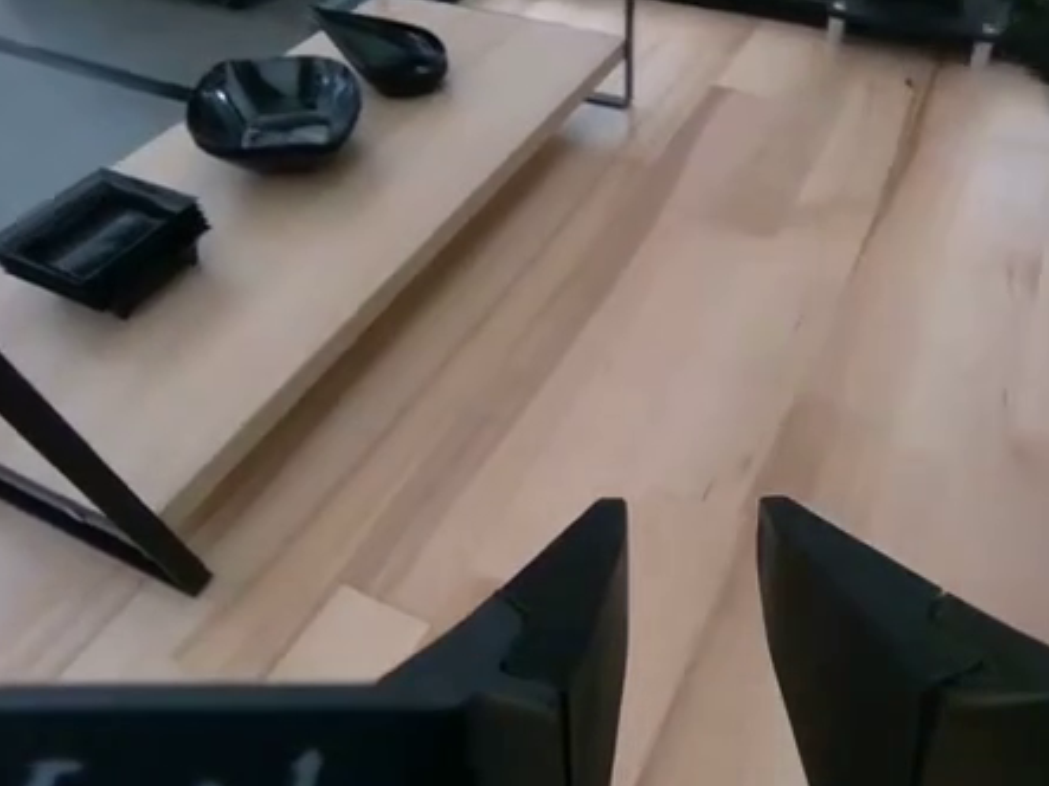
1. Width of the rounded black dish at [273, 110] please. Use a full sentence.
In reality, the rounded black dish at [273, 110] is 8.8 cm wide.
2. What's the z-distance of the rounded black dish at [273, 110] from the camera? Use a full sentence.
The depth of the rounded black dish at [273, 110] is 39.6 cm.
